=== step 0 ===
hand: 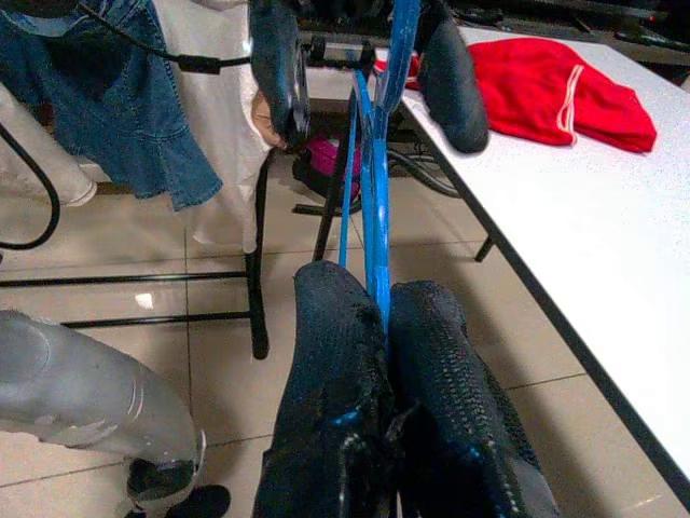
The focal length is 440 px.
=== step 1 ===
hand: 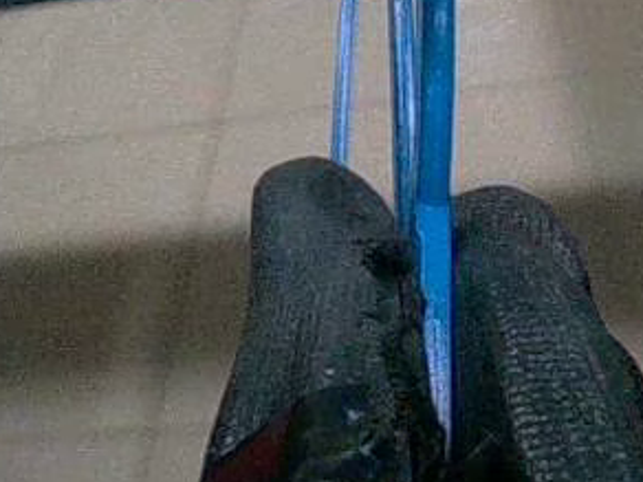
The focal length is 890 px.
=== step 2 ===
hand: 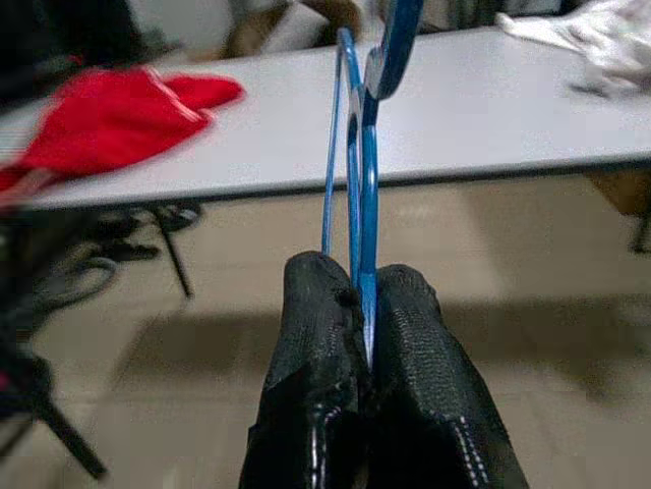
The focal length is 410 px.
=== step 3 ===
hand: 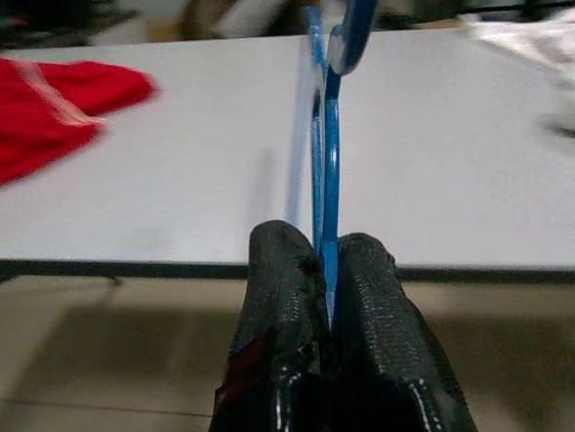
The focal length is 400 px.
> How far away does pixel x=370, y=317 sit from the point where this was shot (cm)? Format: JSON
{"value_cm": 6.5}
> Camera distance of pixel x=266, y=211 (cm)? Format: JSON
{"value_cm": 28.1}
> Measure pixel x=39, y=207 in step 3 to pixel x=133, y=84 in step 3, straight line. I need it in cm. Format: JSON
{"value_cm": 22.7}
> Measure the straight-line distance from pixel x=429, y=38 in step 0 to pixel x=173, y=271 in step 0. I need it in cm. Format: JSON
{"value_cm": 109.3}
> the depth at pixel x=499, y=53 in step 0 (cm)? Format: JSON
{"value_cm": 61.7}
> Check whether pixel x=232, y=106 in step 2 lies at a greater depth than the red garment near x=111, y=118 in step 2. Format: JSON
{"value": true}
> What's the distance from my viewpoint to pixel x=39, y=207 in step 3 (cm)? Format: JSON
{"value_cm": 31.5}
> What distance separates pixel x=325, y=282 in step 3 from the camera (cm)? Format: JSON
{"value_cm": 7.8}
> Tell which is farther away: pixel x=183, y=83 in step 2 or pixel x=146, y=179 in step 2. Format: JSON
{"value": "pixel x=183, y=83 in step 2"}
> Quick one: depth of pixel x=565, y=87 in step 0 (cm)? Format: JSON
{"value_cm": 57.4}
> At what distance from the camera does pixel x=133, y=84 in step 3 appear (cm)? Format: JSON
{"value_cm": 48.1}
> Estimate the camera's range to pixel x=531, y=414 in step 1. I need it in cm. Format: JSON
{"value_cm": 6.3}
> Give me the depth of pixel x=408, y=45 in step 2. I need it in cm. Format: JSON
{"value_cm": 6.6}
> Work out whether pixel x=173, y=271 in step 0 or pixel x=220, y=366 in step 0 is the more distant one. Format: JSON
{"value": "pixel x=173, y=271 in step 0"}
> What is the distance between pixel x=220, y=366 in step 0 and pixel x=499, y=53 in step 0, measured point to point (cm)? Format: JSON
{"value_cm": 81.1}
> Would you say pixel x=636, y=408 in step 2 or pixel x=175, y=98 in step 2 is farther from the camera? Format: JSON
{"value": "pixel x=636, y=408 in step 2"}
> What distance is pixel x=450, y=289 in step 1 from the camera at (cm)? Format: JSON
{"value_cm": 7.8}
